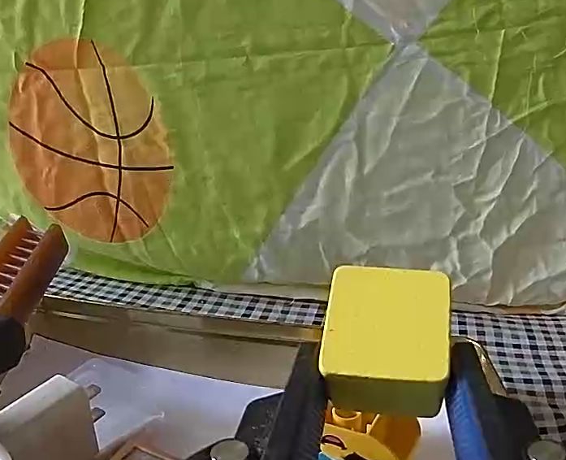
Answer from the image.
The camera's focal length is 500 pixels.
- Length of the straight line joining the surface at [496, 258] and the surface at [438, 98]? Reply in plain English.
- From the surface at [496, 258] to the surface at [438, 98] it is 13.5 centimeters.
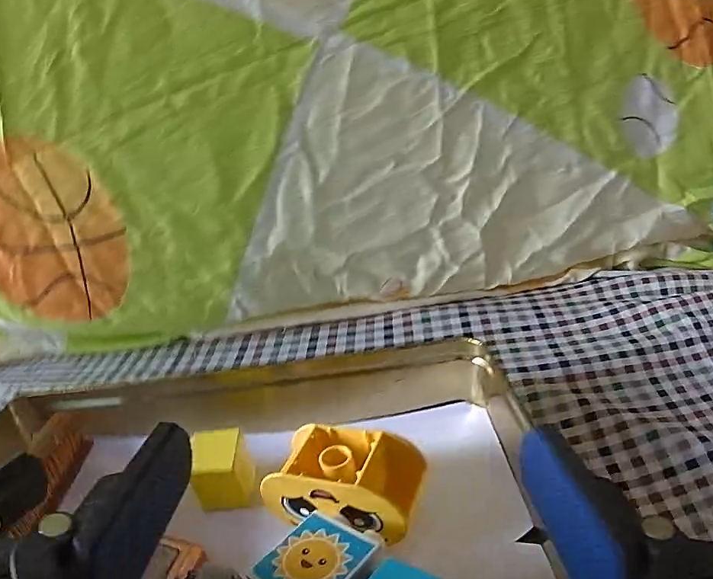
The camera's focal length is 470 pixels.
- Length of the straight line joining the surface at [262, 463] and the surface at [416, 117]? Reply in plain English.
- From the surface at [262, 463] to the surface at [416, 117] it is 23.4 centimeters.
